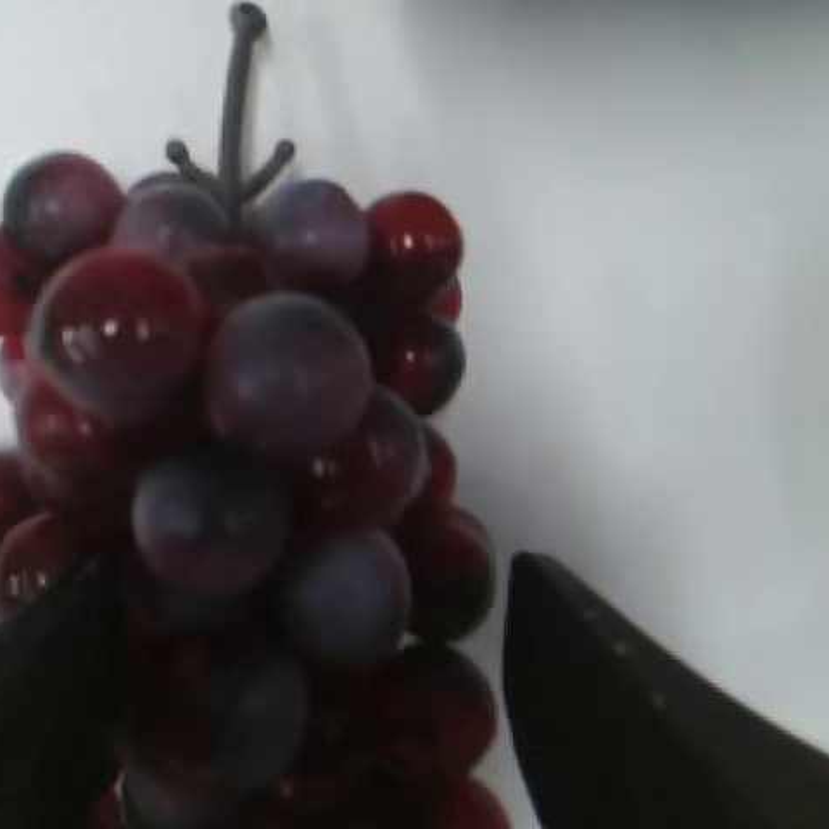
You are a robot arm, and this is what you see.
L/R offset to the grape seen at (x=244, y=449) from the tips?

left 0.8 centimeters

